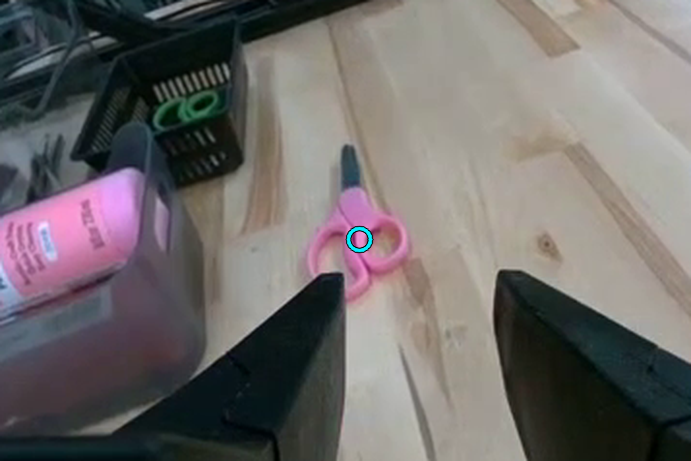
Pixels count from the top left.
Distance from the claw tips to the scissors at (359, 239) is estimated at 24.3 centimetres.
